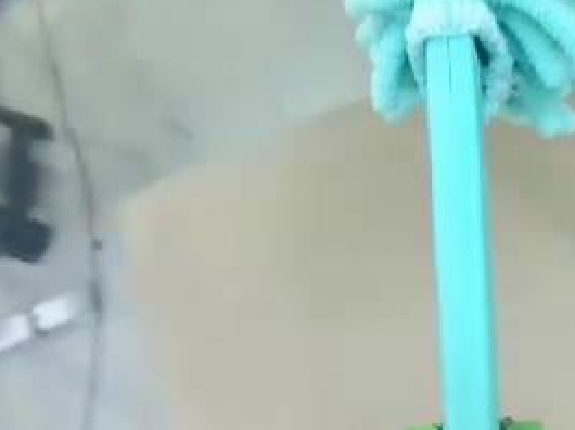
**Pixel (x=222, y=185) is how far from pixel (x=170, y=220)? Use mm.**
approx. 45 mm

**Pixel (x=552, y=333) is how far from pixel (x=526, y=35)? Use mm.**
approx. 318 mm

**Pixel (x=506, y=211) is how far from pixel (x=207, y=253)? Use mm.**
approx. 197 mm

**Tell me the distance between the camera and pixel (x=552, y=333). Use mm.**
approx. 423 mm

**Report the depth value at pixel (x=222, y=185). Use mm.**
approx. 528 mm

